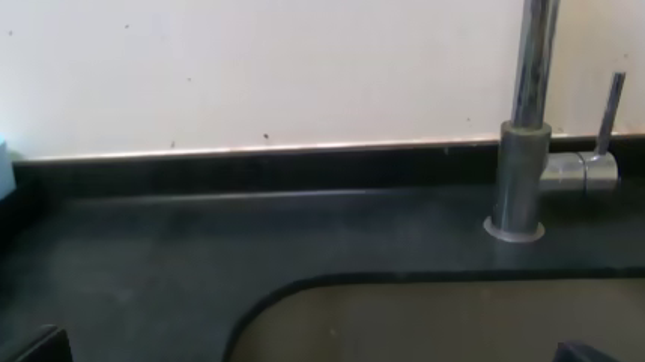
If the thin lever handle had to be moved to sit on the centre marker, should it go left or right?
left

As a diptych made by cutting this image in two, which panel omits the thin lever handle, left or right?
left

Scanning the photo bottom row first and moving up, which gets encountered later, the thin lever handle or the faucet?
the thin lever handle

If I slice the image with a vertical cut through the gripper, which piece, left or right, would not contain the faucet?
left

